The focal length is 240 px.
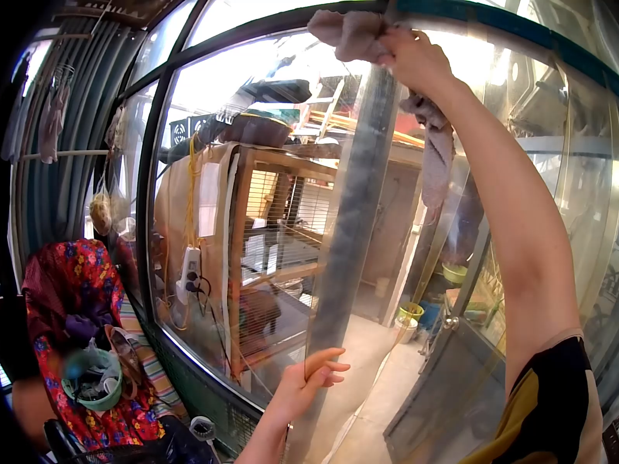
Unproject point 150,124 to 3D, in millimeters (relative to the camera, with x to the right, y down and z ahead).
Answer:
(-672, -446, 748)

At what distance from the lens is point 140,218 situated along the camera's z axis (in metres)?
0.830

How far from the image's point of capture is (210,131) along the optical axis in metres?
1.233

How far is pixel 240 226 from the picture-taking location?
800 millimetres

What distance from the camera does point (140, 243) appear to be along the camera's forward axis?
852mm

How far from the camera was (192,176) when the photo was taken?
0.753m

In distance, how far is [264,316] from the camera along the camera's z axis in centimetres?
149.3

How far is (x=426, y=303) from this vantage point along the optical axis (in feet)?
8.783

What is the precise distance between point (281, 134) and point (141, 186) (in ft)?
2.023

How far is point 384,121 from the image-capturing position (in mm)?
295

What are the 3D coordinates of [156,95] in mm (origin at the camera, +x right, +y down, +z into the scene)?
(-658, -572, 723)

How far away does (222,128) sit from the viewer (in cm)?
133.5

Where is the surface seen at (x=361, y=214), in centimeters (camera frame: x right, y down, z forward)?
(8.5, -2.9, 38.5)
